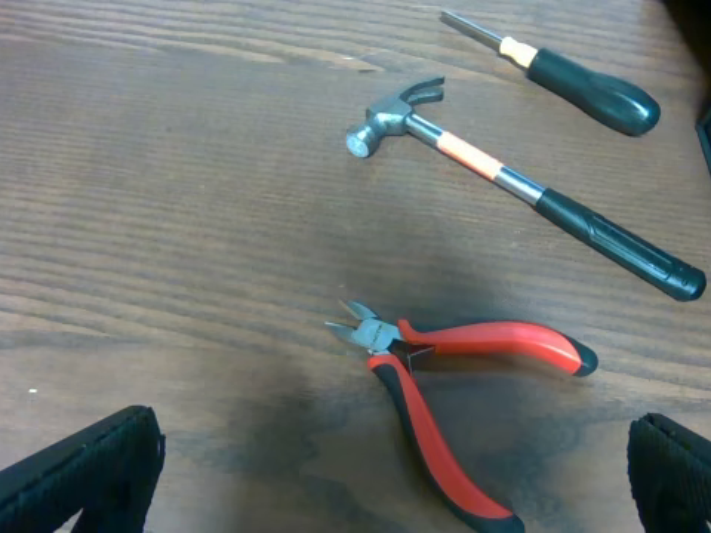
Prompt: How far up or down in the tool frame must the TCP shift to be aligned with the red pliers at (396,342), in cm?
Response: In the tool frame, the vertical correction needed to align with the red pliers at (396,342) is 4.0 cm down.

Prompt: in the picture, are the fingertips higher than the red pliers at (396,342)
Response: No.

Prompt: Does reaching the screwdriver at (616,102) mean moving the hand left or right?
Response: It's right for the screwdriver at (616,102).

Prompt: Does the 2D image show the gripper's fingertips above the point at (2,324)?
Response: No.

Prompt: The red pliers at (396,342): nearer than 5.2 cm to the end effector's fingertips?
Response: no

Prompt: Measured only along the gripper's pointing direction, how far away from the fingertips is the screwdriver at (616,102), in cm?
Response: 19.9 cm or so.

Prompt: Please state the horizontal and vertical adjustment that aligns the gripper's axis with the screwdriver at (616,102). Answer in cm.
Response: It's 11.7 cm to the right and 3.9 cm up in the gripper's frame.

